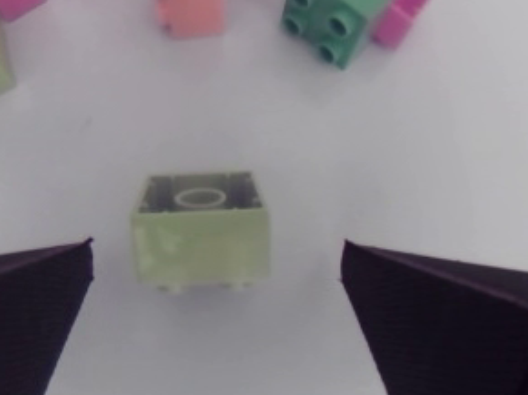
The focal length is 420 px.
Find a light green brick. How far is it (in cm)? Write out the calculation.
Location: (199, 219)
Edge pixels: (134, 234), (268, 228)
Apparent size = √((268 - 134)² + (234 - 228)²) = 134 px
True size ≈ 3.0 cm
Depth = focal length · true size / apparent size = 420 · 3.0 / 134 = 9.4 cm
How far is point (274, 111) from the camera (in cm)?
13.9
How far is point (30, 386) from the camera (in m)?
0.066
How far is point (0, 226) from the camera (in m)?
0.123
